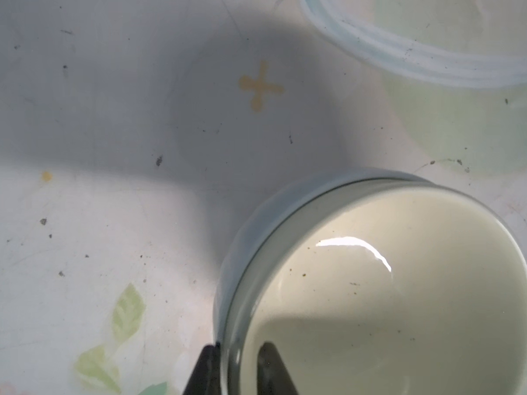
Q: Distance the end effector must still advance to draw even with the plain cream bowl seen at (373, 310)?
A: About 39 mm, forward only.
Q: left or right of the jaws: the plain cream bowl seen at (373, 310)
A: Going by the photo, right.
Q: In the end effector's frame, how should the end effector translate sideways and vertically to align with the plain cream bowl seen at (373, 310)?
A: Move 65 mm right and 30 mm down.
